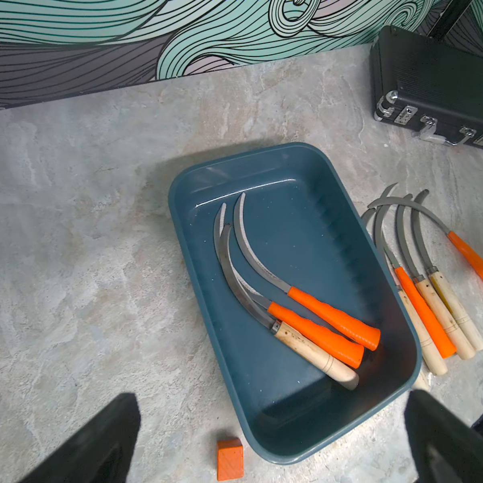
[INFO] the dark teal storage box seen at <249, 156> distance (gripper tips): 34 cm
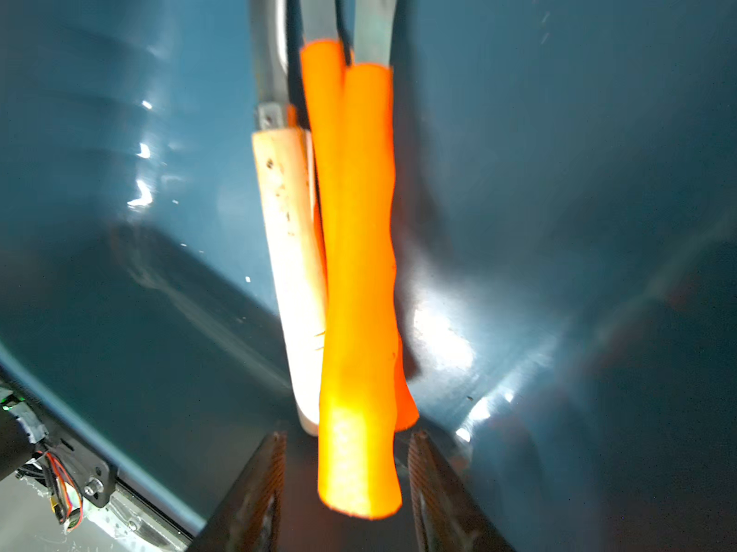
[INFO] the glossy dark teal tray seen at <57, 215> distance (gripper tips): 16 cm
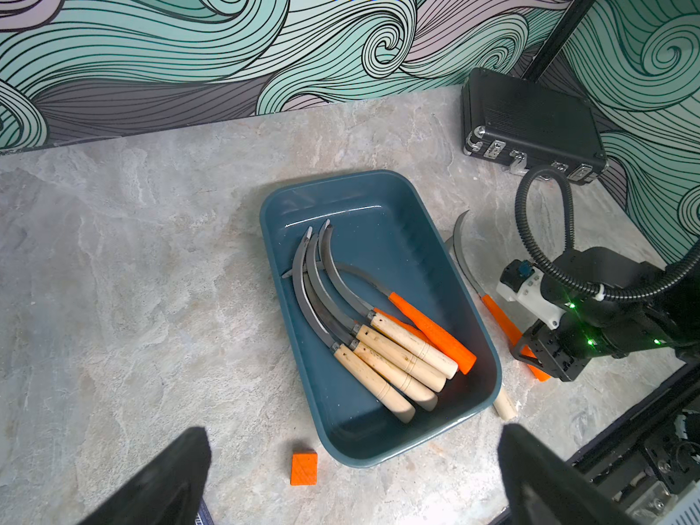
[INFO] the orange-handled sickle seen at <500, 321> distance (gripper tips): 45 cm
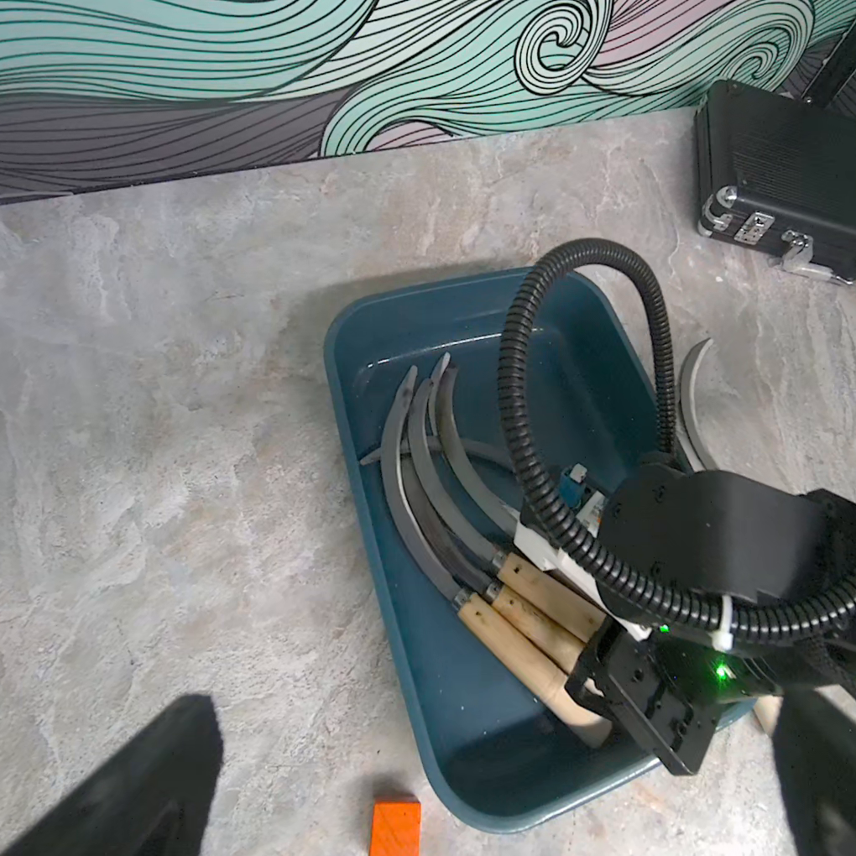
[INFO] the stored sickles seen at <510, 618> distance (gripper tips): 34 cm
